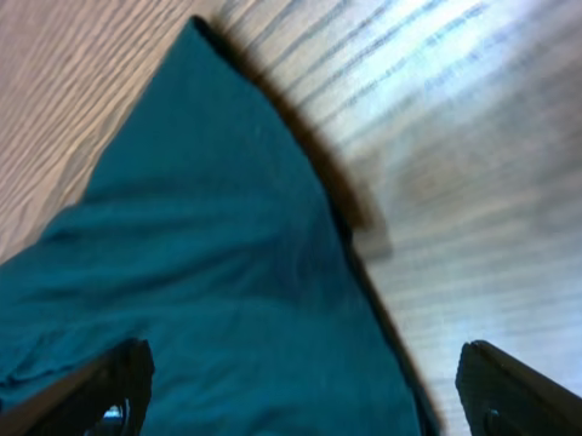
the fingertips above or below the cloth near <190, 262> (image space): below
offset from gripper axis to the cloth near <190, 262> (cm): left: 6.1, then down: 3.8
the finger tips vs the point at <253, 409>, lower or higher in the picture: higher
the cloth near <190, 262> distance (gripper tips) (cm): 13.0
